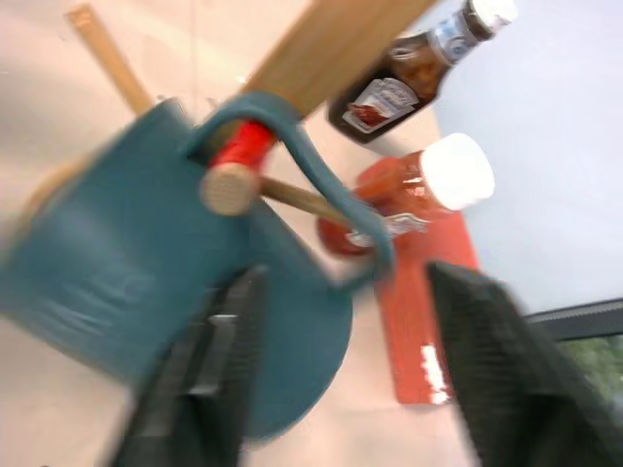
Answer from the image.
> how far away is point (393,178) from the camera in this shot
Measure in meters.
0.273 meters
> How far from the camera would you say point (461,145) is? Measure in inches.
10.1 inches
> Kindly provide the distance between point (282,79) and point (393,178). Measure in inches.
7.0 inches
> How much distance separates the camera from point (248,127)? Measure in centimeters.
9.8 centimeters
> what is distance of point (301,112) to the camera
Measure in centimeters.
11.5 centimeters
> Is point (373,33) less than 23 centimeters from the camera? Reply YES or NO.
YES
